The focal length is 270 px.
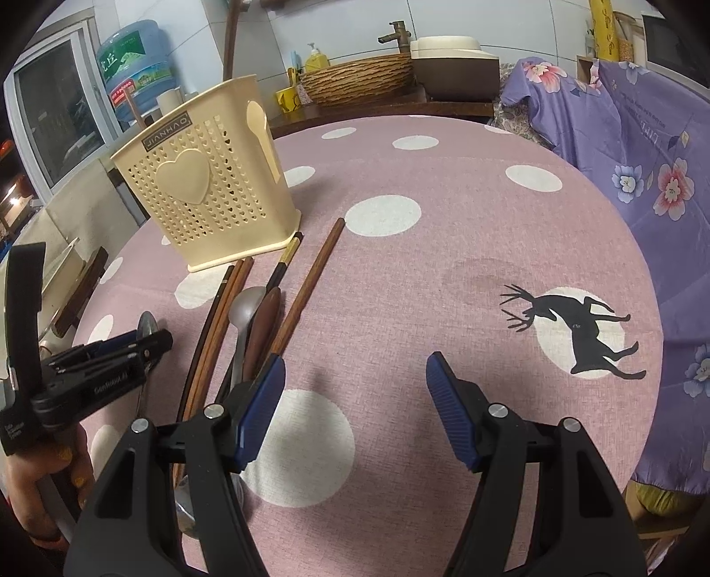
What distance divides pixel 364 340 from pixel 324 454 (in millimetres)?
70

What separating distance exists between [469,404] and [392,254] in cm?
14.1

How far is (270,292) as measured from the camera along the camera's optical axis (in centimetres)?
18.7

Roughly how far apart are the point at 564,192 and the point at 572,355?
199mm

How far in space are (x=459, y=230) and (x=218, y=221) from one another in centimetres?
20.6

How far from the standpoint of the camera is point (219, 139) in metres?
0.160

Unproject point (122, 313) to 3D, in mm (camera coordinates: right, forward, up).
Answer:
(-291, 246, -33)

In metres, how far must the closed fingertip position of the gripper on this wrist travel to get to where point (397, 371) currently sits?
0.026

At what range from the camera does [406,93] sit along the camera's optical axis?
670mm

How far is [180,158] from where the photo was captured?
16.4 centimetres

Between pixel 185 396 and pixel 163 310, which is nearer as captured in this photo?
pixel 185 396

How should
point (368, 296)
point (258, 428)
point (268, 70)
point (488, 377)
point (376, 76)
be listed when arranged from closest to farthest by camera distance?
point (258, 428)
point (488, 377)
point (368, 296)
point (376, 76)
point (268, 70)

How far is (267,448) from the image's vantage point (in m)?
0.123

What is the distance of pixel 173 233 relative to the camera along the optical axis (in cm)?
22.2

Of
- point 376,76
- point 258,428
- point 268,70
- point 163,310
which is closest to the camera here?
point 258,428

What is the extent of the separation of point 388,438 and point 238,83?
0.793ft

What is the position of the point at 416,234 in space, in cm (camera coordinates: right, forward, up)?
(4.9, 21.5, 4.3)

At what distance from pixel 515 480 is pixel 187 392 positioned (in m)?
0.191

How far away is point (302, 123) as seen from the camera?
0.696 m

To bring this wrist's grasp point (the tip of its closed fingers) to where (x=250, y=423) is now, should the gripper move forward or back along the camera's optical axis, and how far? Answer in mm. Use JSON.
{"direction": "back", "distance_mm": 56}

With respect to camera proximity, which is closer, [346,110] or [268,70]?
[346,110]

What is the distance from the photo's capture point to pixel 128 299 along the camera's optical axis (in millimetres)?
263

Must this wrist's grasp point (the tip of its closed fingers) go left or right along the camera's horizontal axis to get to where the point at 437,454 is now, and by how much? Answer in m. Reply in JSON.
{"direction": "right", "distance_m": 0.037}

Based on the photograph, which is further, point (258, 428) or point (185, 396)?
point (185, 396)

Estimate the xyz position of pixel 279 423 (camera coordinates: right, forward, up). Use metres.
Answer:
(-0.042, 0.133, -0.075)

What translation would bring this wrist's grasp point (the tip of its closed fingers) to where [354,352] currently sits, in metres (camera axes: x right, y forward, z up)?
(-0.002, 0.026, -0.002)

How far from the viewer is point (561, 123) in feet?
1.404
